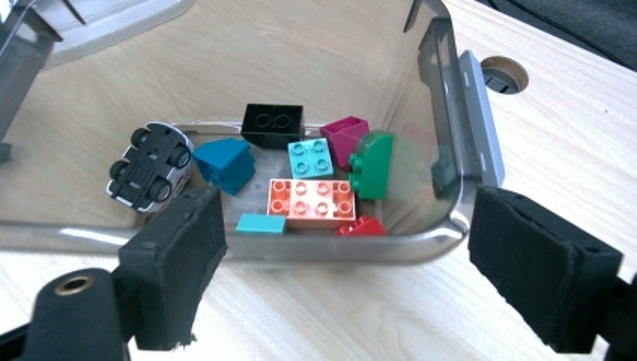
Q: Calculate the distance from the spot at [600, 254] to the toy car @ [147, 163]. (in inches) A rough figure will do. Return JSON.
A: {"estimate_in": 10}
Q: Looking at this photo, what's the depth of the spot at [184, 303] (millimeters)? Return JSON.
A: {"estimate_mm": 72}
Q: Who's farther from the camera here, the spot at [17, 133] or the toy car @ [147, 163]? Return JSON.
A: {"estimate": "spot at [17, 133]"}
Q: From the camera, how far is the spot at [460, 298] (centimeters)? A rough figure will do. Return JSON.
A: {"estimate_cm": 24}
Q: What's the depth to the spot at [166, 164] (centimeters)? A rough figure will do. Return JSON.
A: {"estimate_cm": 23}
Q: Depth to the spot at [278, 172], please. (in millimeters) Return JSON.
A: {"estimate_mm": 276}
